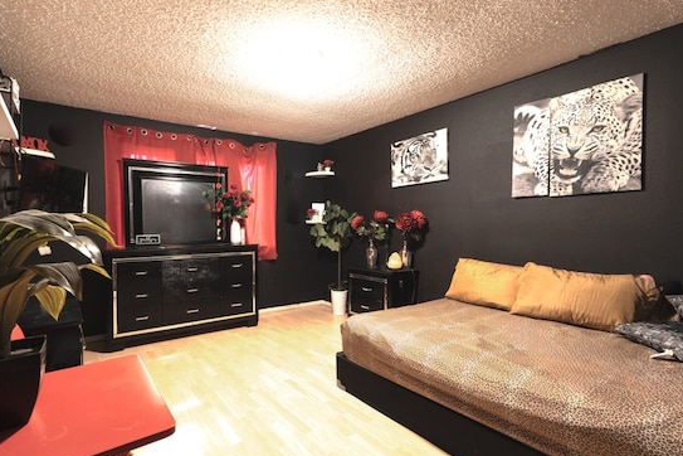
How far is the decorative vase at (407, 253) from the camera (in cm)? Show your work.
Edge pixels: (406, 239), (406, 268)
Physical size: about 33.8 cm
Apparent size = 268 - 239 = 29 px
Focal length: about 320 px
Depth = focal length * physical size / apparent size = 320 * 33.8 / 29 = 373.0 cm
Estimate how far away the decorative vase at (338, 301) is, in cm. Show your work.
Edge pixels: (339, 289), (338, 316)
Physical size: about 37.3 cm
Apparent size = sqrt((339 - 338)^2 + (316 - 289)^2) = 27 px
Depth = focal length * physical size / apparent size = 320 * 37.3 / 27 = 442.1 cm
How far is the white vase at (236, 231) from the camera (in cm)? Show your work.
Edge pixels: (237, 219), (237, 245)
Physical size: about 33.1 cm
Apparent size = 245 - 219 = 26 px
Depth = focal length * physical size / apparent size = 320 * 33.1 / 26 = 407.4 cm
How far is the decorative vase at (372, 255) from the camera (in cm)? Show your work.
Edge pixels: (371, 238), (371, 269)
Physical size: about 39.1 cm
Apparent size = 269 - 238 = 31 px
Depth = focal length * physical size / apparent size = 320 * 39.1 / 31 = 403.6 cm
